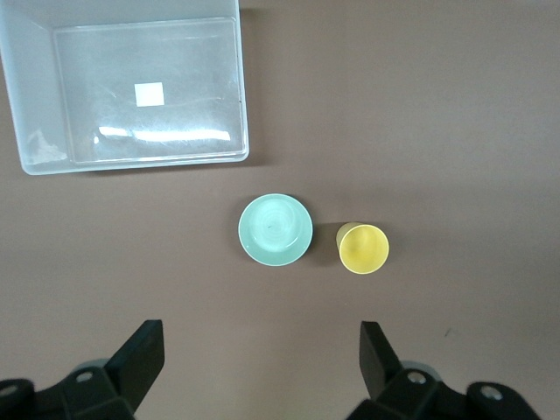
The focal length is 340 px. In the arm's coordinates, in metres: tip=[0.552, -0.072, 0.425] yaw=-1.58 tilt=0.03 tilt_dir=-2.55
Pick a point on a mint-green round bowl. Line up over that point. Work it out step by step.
Mint-green round bowl: at (275, 223)
Spot straight below the gripper: (272, 222)
Gap right in the image ≈ 0.004 m
Gap up in the image ≈ -0.002 m
Image right, in the arm's axes = (cos(yaw), sin(yaw)) = (cos(-1.58), sin(-1.58)) = (-0.009, -1.000)
Image up, in the arm's axes = (-sin(yaw), cos(yaw)) = (1.000, -0.009)
Move = gap right × image right + gap up × image up = 0.004 × (-0.009, -1.000) + (-0.002) × (1.000, -0.009) = (-0.002, -0.004) m
New position = tip + move = (0.552, -0.072) + (-0.002, -0.004) = (0.550, -0.076) m
Length of the move = √((-0.002)² + (-0.004)²) = 0.004 m
Lined up before moving (within 0.02 m)? 0.004 < 0.02, so yes
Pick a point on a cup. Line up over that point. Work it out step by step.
Cup: at (362, 242)
Spot straight below the gripper: (272, 222)
Gap right in the image ≈ 0.153 m
Gap up in the image ≈ -0.038 m
Image right, in the arm's axes = (cos(yaw), sin(yaw)) = (cos(-1.58), sin(-1.58)) = (-0.009, -1.000)
Image up, in the arm's axes = (-sin(yaw), cos(yaw)) = (1.000, -0.009)
Move = gap right × image right + gap up × image up = 0.153 × (-0.009, -1.000) + (-0.038) × (1.000, -0.009) = (-0.039, -0.153) m
New position = tip + move = (0.552, -0.072) + (-0.039, -0.153) = (0.513, -0.225) m
Length of the move = √((-0.039)² + (-0.153)²) = 0.158 m
Lined up before moving (within 0.02 m)? 0.158 ≥ 0.02, so no
